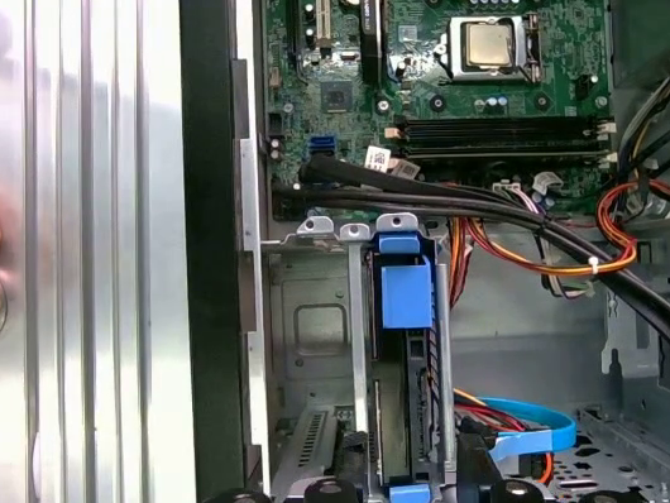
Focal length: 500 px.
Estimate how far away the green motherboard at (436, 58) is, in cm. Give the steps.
Physical span ~ 24.3 cm
Edge pixels: (267, 66), (605, 52)
Span in the image = sqrt((605 - 267)**2 + (66 - 52)**2) = 338 px
Depth = focal length * physical span / span in the image = 500 * 24.3 / 338 = 35.9 cm
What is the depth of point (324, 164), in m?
0.287
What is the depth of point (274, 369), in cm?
35.5
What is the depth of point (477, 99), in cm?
35.4
